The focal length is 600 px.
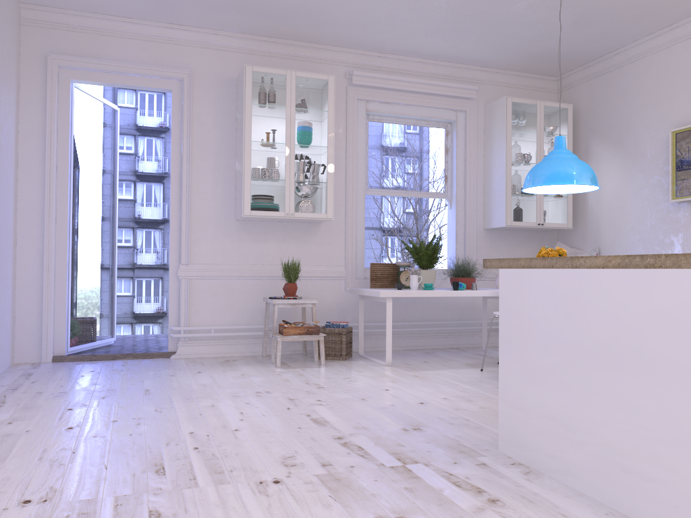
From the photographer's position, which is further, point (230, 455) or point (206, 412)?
point (206, 412)

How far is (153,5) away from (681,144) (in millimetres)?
4552

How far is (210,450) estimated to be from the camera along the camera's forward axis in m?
2.58

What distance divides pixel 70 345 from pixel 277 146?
2.53 metres

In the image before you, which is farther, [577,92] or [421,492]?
[577,92]

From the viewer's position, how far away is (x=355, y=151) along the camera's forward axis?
587 cm

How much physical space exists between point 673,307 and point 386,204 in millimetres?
7899

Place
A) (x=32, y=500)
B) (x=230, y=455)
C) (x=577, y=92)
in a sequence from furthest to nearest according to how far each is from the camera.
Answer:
1. (x=577, y=92)
2. (x=230, y=455)
3. (x=32, y=500)

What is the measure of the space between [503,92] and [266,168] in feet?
9.44

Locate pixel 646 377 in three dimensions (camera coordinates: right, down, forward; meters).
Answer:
(0.94, 0.37, 1.86)

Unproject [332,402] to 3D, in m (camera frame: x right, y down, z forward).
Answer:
(-0.08, 0.85, 3.55)

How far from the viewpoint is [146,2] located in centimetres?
483

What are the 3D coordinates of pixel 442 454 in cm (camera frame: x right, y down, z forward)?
(41, 84, 256)

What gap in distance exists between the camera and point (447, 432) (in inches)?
115

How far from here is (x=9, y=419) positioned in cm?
309

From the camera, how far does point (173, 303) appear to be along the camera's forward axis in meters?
5.33

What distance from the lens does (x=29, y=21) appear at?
4927 millimetres

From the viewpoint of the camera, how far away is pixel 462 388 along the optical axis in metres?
4.02

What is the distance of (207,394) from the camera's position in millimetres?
3728

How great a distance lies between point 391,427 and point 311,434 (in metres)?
0.41

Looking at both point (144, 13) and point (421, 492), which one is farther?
point (144, 13)

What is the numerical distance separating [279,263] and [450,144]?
7.47 ft

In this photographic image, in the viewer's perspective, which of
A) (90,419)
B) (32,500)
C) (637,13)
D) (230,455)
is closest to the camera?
(32,500)
